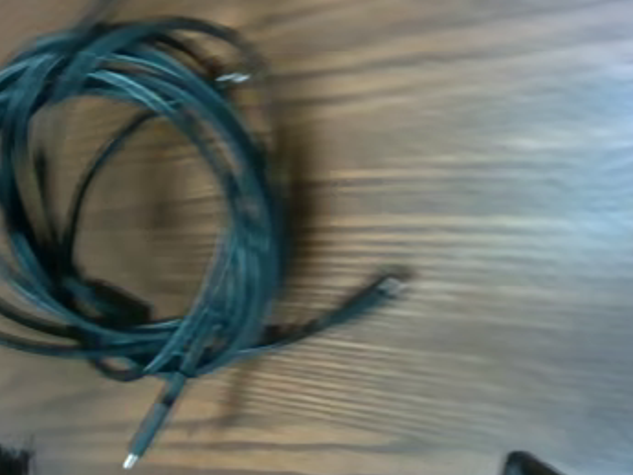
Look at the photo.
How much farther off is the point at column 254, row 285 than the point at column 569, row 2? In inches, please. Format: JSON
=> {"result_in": 1.3}
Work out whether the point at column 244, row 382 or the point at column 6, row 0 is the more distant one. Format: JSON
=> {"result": "point at column 6, row 0"}
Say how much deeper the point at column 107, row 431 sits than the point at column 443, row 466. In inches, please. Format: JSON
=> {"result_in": 4.0}
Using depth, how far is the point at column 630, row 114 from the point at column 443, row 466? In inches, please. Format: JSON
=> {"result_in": 4.7}
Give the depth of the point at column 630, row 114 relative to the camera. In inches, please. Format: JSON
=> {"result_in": 6.4}
